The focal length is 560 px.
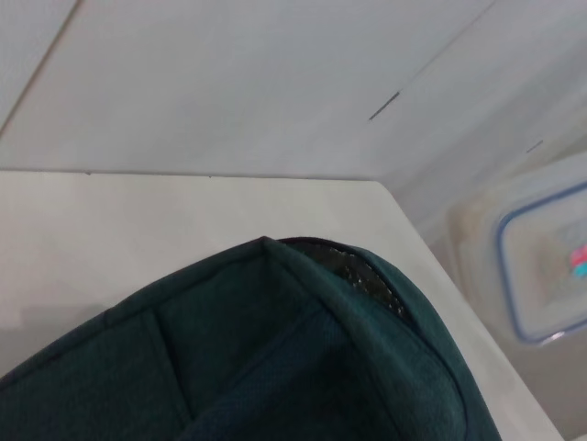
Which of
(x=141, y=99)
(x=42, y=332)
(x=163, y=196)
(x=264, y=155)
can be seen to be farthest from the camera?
(x=264, y=155)

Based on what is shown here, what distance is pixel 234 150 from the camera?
1.691 ft

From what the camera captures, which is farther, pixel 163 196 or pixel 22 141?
pixel 163 196

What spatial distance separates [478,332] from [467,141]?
31.3 cm

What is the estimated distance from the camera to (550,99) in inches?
37.39

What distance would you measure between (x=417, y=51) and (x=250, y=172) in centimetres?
20.0

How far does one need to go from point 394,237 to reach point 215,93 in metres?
0.414

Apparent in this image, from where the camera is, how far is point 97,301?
14.34 inches

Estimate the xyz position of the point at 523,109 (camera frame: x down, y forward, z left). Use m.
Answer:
(-0.184, 0.913, -0.381)

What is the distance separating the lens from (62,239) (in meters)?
0.374

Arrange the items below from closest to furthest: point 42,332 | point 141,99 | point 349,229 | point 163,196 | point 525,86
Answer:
point 42,332, point 141,99, point 163,196, point 349,229, point 525,86

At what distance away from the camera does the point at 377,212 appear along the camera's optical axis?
77.0 cm

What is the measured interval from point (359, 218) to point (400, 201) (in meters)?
0.332

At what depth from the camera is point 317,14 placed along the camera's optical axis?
1.313 feet

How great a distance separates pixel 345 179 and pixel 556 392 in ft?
4.218

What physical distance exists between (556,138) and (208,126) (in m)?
1.062

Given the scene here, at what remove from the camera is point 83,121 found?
372 mm

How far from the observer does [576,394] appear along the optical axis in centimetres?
163.9

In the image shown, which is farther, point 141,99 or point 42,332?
point 141,99

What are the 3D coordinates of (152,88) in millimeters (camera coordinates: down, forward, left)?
(-91, 379, 91)

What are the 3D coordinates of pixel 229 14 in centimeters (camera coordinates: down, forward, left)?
(-13.1, 35.3, 3.6)

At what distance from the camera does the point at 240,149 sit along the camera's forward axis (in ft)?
1.706

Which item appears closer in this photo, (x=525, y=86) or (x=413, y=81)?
(x=413, y=81)
